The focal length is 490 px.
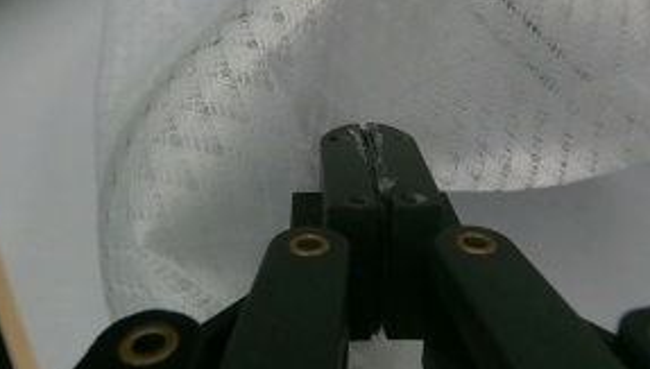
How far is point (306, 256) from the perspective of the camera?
71mm

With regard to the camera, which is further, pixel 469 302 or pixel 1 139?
pixel 1 139

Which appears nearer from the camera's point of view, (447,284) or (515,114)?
(447,284)

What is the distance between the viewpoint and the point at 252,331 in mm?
57

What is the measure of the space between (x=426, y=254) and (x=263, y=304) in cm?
2.9

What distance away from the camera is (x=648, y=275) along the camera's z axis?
0.152 m

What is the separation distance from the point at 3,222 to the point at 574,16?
0.881ft

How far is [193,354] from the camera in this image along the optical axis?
5.8 cm

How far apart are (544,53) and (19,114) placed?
0.905 feet

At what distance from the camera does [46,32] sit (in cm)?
30.1

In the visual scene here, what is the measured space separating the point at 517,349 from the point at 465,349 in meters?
0.013

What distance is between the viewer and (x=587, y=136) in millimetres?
151

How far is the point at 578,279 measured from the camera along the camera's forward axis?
0.159 metres

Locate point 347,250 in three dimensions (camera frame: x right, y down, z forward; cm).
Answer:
(0.3, 0.9, 7.2)

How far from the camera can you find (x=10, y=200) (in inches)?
10.11

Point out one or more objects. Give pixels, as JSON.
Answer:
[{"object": "cloth", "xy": [309, 39]}]

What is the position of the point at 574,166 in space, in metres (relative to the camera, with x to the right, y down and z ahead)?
(0.080, -0.006, 0.157)

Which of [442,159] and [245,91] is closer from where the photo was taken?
[245,91]
